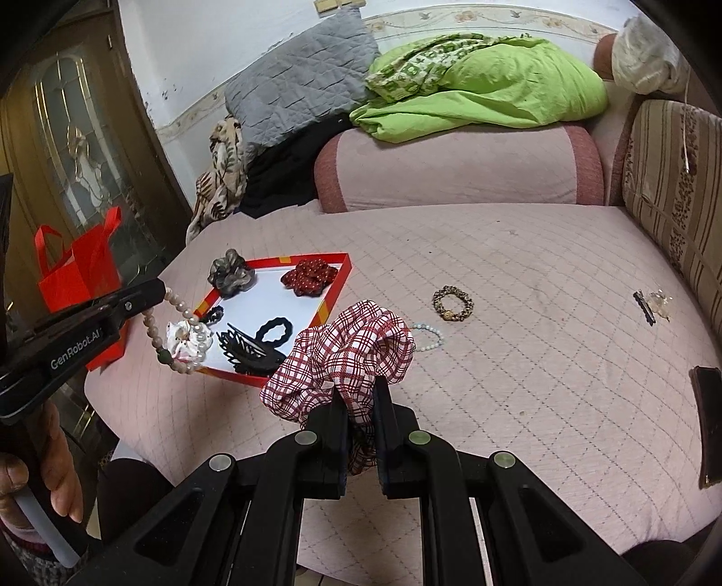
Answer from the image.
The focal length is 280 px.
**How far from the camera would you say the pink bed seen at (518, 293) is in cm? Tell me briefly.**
Estimated at 33.9 centimeters.

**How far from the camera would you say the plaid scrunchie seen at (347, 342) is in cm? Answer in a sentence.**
I'd say 12.6 centimeters.

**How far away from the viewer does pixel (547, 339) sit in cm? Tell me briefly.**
Around 27.2 centimeters.

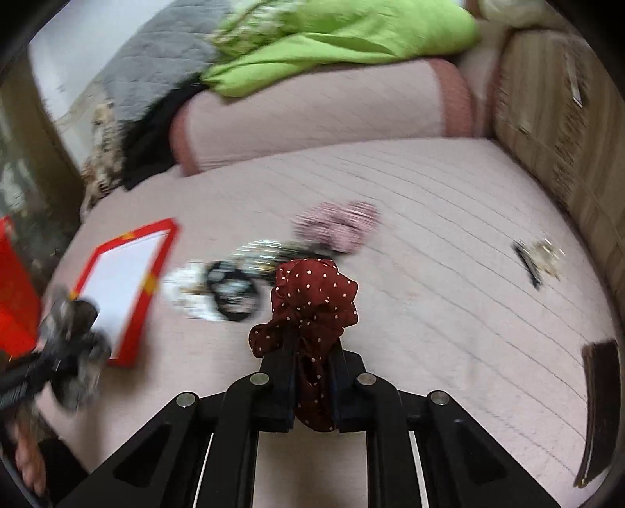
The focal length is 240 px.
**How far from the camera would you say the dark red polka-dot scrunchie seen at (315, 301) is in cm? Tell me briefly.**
Estimated at 12.0 centimeters.

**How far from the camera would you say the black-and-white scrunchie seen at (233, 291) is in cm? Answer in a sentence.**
I'd say 24.1 centimeters.

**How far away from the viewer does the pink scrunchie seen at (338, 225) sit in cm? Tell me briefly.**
Around 25.8 centimeters.

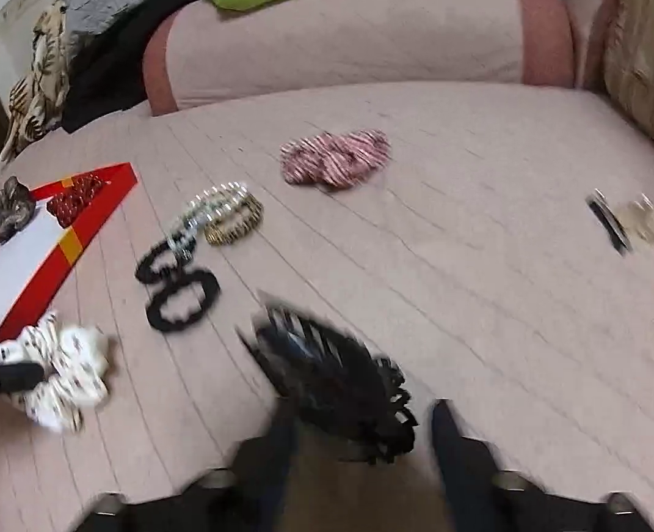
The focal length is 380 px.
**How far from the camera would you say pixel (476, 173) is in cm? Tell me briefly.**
Estimated at 30.6 centimeters.

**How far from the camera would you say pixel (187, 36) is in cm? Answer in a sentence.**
I'd say 57.8 centimeters.

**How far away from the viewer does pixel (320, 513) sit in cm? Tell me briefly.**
Around 13.9 centimeters.

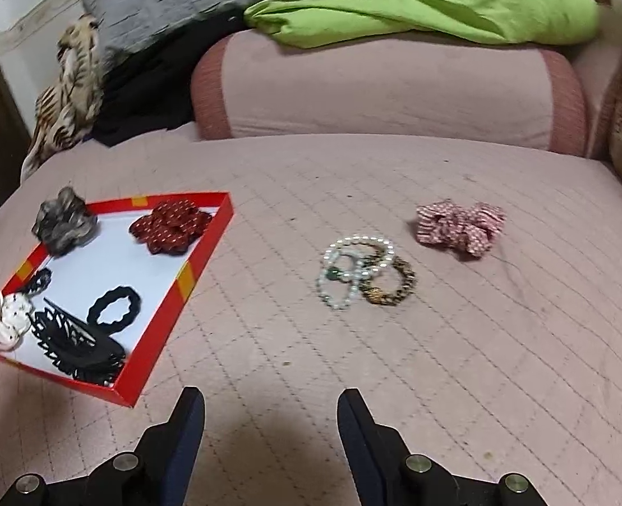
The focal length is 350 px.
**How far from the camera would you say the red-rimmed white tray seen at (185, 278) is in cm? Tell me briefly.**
Estimated at 29.6 centimeters.

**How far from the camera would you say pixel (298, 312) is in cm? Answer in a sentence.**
I'd say 28.4 centimeters.

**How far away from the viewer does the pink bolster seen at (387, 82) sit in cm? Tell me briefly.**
Around 54.5 centimeters.

